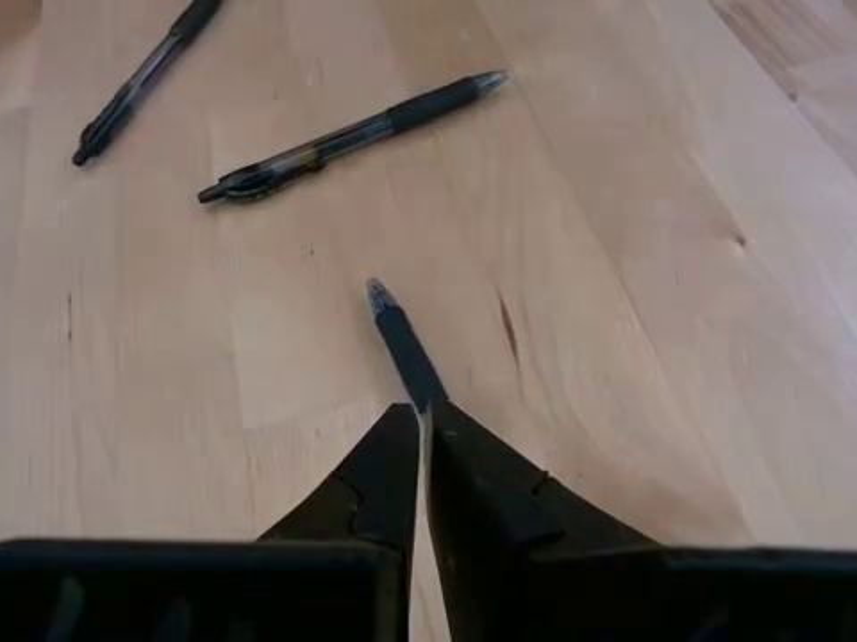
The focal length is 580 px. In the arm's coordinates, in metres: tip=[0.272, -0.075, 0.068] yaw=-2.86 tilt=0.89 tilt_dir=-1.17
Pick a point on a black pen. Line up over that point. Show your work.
Black pen: pixel (402, 339)
Spot straight below the gripper: (433, 517)
Error right in the picture ≈ -0.006 m
Error up in the picture ≈ 0.058 m
Picture right, in the arm's axes = (cos(yaw), sin(yaw)) = (cos(-2.86), sin(-2.86)) = (-0.961, -0.278)
Picture up, in the arm's axes = (-sin(yaw), cos(yaw)) = (0.278, -0.961)
Move = error right × picture right + error up × picture up = -0.006 × (-0.961, -0.278) + 0.058 × (0.278, -0.961) = (0.022, -0.054) m
Goal = tip + move = (0.272, -0.075) + (0.022, -0.054) = (0.294, -0.129) m
Distance to move = √(0.022² + (-0.054)²) = 0.058 m
Lined up before moving (within 0.02 m)? 0.058 ≥ 0.02, so no
